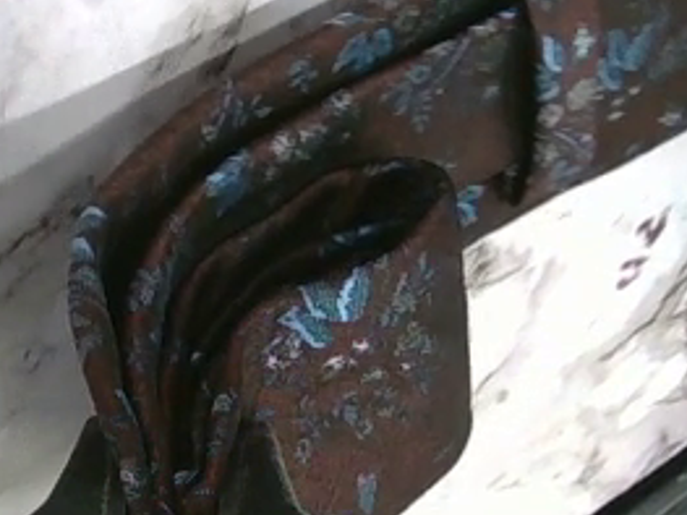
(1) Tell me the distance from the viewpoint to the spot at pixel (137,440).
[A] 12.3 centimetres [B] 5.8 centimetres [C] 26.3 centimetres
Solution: A
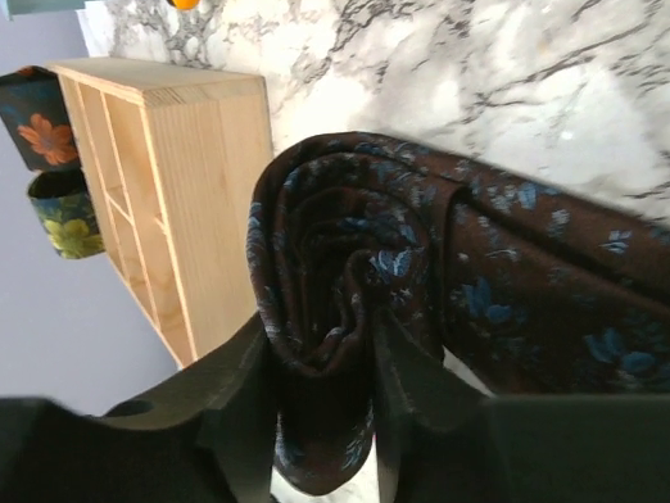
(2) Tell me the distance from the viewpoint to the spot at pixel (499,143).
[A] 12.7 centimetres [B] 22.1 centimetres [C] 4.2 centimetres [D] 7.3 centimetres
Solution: A
